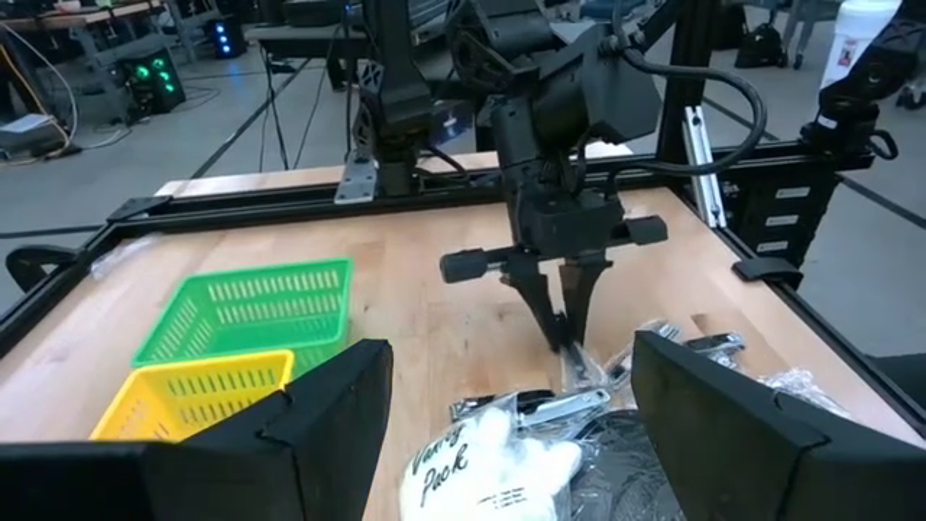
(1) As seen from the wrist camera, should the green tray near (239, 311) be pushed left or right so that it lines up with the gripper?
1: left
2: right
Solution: 2
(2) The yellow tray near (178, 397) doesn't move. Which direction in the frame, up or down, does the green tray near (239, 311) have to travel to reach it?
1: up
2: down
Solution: 2
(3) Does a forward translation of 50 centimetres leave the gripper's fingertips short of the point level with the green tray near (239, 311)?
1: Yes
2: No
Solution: 2
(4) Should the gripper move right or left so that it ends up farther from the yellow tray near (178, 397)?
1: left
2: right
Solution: 2
